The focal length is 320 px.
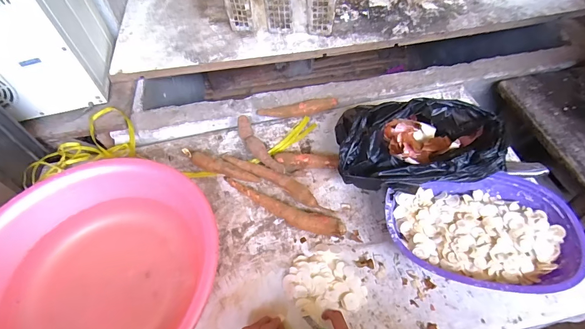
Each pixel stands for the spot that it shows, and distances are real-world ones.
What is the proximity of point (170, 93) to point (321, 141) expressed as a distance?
0.666 metres

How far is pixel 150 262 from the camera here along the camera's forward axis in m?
0.586

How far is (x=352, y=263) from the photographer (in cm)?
56.9

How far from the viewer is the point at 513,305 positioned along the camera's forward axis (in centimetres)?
51.7

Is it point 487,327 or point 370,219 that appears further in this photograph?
point 370,219

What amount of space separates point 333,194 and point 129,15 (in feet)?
2.971

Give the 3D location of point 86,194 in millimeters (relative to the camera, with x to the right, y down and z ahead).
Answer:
(-406, 60, 630)

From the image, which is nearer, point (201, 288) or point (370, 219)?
point (201, 288)

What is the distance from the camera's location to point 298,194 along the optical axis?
2.077ft

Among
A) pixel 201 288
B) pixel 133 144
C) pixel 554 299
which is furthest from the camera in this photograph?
pixel 133 144

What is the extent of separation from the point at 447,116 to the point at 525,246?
0.871 ft

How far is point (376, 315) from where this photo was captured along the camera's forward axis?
1.711 feet

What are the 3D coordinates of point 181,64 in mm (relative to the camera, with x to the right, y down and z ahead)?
(-301, -272, 867)

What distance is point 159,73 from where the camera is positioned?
0.869 m

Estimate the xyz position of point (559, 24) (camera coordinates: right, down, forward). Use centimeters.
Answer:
(79.7, -41.7, 95.3)

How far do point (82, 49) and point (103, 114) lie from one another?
0.154 metres

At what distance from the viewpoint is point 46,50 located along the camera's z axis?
691 mm

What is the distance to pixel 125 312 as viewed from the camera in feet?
1.747

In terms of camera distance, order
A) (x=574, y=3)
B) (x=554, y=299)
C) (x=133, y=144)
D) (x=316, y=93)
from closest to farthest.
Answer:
(x=554, y=299), (x=133, y=144), (x=316, y=93), (x=574, y=3)

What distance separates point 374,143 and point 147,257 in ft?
1.538

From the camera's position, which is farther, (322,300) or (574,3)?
(574,3)

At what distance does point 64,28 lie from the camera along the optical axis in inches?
27.37

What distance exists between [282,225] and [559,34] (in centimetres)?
102.6
